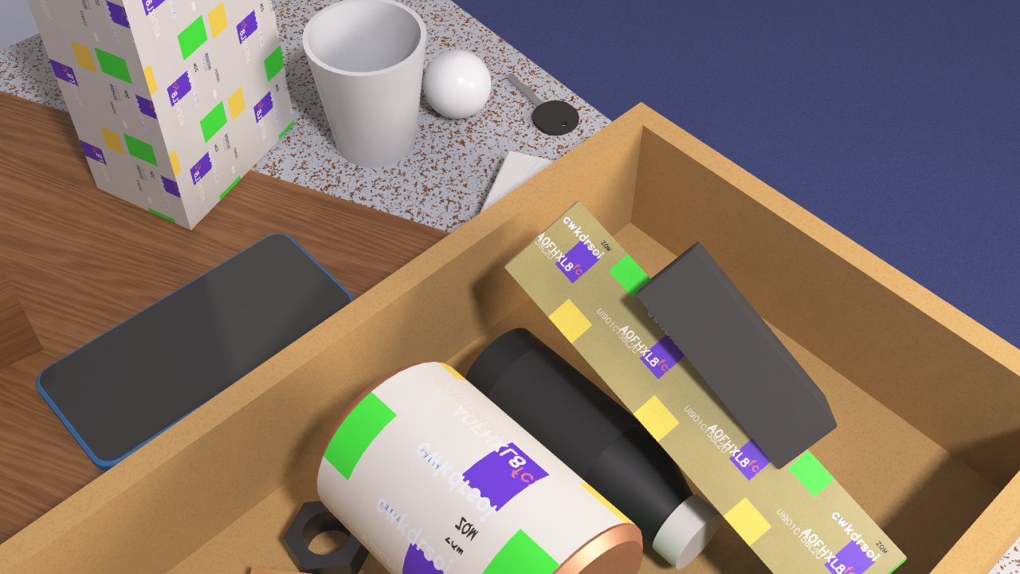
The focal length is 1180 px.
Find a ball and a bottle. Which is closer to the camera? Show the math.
Ball: at (457, 84), depth ≈ 67.3 cm
Bottle: at (596, 442), depth ≈ 50.3 cm
Comparison: 50.3 < 67.3
Closer: bottle
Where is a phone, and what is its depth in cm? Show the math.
Pixel: (188, 347)
Opposite edges: (65, 426), (311, 257)
Size in the image = √((311 − 65)² + (426 − 257)²) = 298 px
True size ≈ 14.8 cm
Depth = focal length × true size ÷ size in the image = 1180 × 14.8 ÷ 298 = 58.6 cm
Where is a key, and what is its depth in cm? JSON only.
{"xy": [548, 112], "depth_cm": 70.3}
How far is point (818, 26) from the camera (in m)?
1.90
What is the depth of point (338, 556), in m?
0.50
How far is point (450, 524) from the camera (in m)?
0.41
